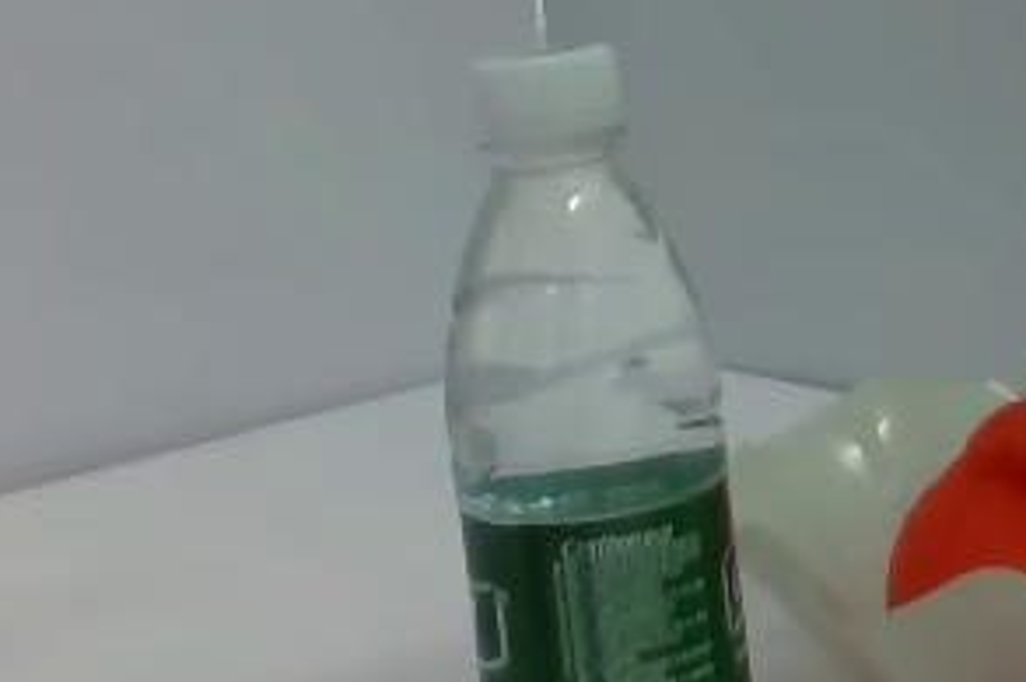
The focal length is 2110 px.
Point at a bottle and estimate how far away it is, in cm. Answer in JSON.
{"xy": [583, 382], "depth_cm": 43.9}
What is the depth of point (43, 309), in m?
0.87
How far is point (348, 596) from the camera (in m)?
0.68
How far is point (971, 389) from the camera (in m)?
0.62
